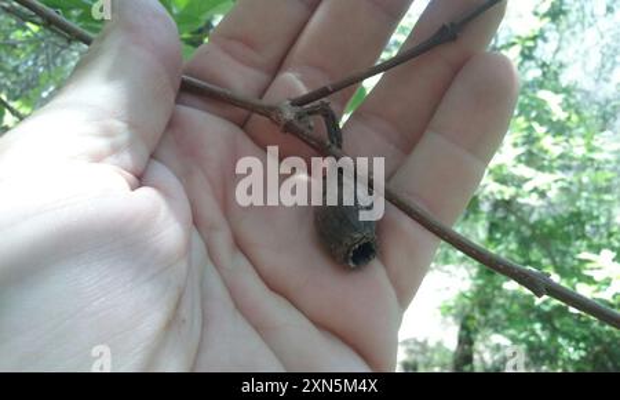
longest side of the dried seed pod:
2 cm
